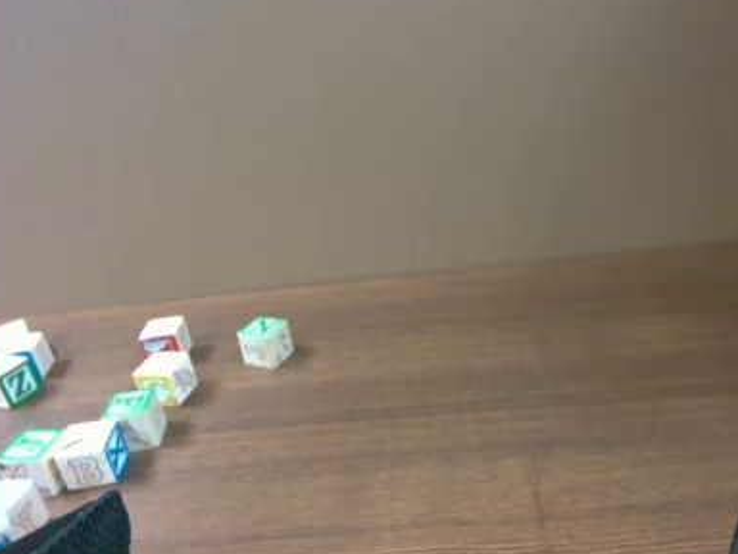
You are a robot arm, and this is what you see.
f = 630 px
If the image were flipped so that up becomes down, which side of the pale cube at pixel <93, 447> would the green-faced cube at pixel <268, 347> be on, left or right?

Right.

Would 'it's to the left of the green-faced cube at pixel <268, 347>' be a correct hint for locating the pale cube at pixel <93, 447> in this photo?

Yes.

